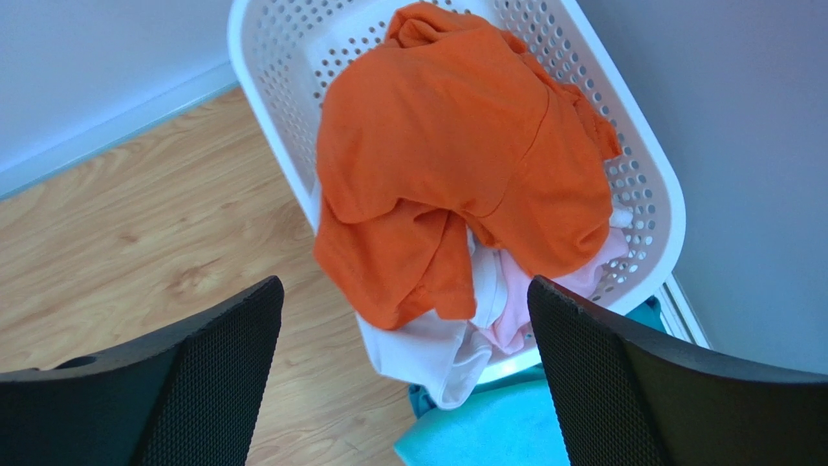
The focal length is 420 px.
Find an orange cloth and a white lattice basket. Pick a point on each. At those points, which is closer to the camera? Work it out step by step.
Orange cloth: at (461, 143), depth ~ 26.8 cm
White lattice basket: at (297, 39), depth ~ 37.7 cm
Compare the depths: 26.8 < 37.7
Closer to the camera: orange cloth
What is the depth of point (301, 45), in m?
0.383
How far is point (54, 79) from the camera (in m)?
0.339
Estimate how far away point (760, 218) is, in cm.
29.6
